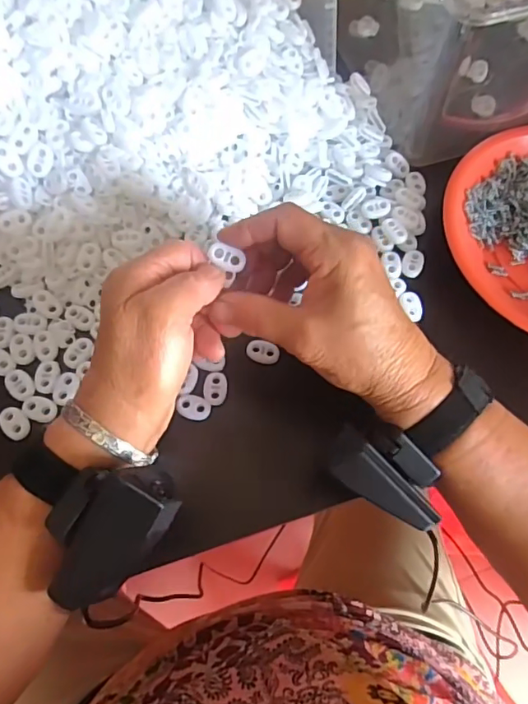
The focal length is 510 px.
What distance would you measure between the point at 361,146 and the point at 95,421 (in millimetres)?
298

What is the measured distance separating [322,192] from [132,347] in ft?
0.731

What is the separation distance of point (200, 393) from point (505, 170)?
0.295 m

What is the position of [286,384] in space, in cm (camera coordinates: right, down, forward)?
(1.5, 2.2, 34.8)

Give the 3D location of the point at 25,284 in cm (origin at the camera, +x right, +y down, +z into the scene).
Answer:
(-16.7, -4.7, 36.0)

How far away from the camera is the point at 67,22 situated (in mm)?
344

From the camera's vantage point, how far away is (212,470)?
33.5 centimetres

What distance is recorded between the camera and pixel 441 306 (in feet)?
1.282

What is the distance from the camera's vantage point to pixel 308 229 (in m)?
0.267

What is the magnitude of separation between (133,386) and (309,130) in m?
0.259

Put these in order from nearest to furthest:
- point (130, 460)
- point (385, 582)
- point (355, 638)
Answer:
point (130, 460)
point (355, 638)
point (385, 582)

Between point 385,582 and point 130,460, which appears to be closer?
point 130,460

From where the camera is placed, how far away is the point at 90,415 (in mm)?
251

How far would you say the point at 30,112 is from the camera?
0.348 metres

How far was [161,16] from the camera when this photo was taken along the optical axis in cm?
35.9

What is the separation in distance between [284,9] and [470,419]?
1.058 feet

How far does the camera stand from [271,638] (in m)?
0.354

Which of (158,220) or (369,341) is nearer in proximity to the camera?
(369,341)

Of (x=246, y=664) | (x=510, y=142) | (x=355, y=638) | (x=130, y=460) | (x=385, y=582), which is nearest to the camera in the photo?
(x=130, y=460)

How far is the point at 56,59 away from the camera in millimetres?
340

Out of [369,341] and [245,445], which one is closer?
[369,341]

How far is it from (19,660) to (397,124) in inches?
17.26

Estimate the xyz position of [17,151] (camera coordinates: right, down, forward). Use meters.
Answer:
(-0.165, -0.134, 0.342)
